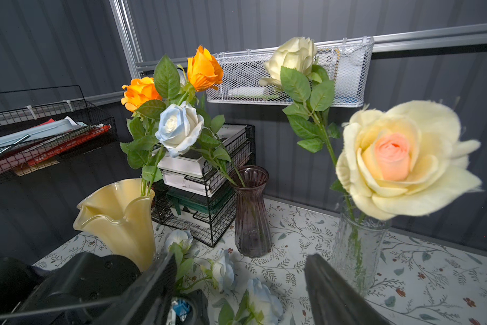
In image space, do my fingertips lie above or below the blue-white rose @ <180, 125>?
below
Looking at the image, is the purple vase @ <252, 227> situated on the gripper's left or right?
right
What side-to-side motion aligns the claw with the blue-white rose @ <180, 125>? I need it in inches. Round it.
4 in to the left
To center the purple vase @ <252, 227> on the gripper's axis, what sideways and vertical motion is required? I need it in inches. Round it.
1 in to the right, 10 in down
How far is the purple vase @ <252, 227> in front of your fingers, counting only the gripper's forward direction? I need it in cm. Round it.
approx. 26 cm
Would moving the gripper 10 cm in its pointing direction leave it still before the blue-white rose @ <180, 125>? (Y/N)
Y
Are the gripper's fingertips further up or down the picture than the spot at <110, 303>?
up
